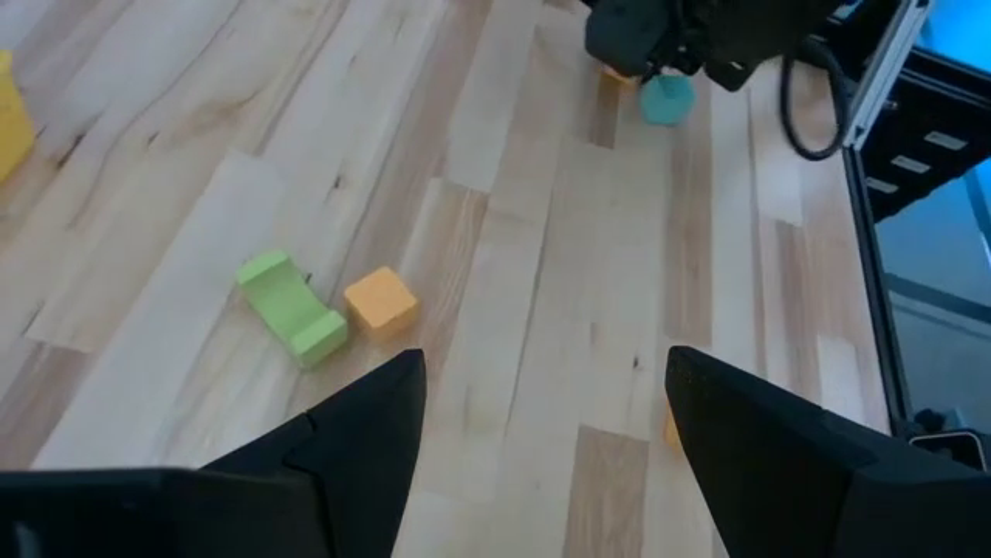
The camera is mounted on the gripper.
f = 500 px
After spinning the image a full circle, would the green block @ (x=291, y=307) lie left or right of centre? Return JSON.
Answer: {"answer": "left"}
Would you disagree or agree that, from the camera's view, the green block @ (x=291, y=307) is not on the gripper's left? Return JSON.
Answer: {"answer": "disagree"}
